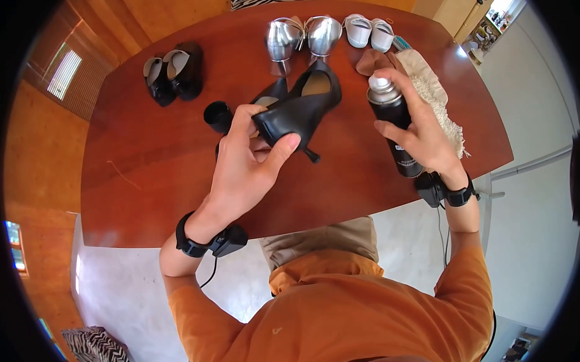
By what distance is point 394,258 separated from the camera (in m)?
1.016

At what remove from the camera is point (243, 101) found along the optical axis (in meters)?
0.394

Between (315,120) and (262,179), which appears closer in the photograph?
(262,179)

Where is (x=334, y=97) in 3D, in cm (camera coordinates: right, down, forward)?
(6.3, -12.0, 25.1)

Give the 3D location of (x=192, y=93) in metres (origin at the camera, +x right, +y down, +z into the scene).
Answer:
(-0.241, -0.212, 0.387)

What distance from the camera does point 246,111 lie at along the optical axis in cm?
17.4

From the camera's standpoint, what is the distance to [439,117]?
346 mm

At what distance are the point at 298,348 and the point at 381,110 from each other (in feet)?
0.942

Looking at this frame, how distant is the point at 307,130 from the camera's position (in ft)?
0.701

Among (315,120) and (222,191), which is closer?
(222,191)

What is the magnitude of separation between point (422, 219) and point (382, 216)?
0.331 m

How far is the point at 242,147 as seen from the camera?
0.555 ft

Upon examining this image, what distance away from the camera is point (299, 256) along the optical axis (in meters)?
0.486

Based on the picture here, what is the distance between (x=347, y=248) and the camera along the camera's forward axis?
0.507 m

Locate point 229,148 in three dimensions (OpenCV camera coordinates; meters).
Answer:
(-0.056, -0.030, 0.169)

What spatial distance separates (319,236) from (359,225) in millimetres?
127

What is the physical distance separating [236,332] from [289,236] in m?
0.365

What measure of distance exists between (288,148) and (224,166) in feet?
0.215

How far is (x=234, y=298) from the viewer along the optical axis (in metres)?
1.001

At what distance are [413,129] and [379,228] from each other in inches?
38.92
